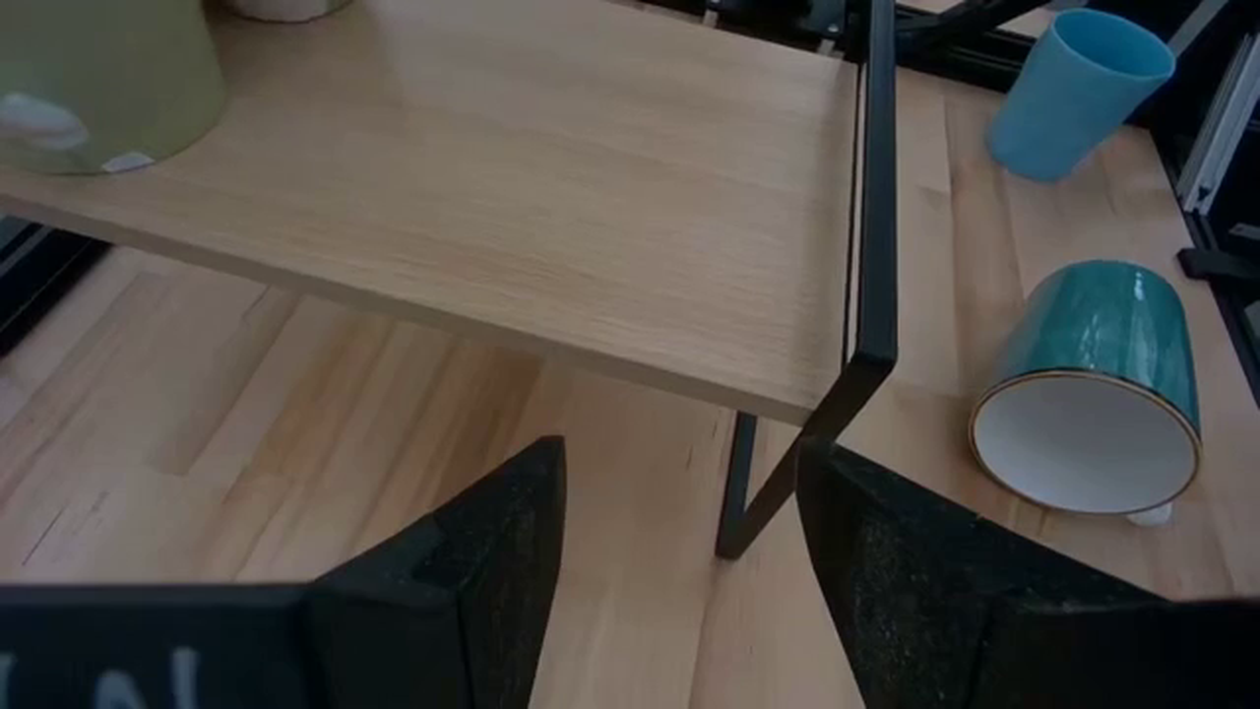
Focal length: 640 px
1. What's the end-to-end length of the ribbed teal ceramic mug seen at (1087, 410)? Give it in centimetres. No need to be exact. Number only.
14
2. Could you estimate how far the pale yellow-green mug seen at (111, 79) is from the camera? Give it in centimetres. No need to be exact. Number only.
19
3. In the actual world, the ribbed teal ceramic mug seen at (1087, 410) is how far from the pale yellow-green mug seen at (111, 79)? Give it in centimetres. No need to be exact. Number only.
41
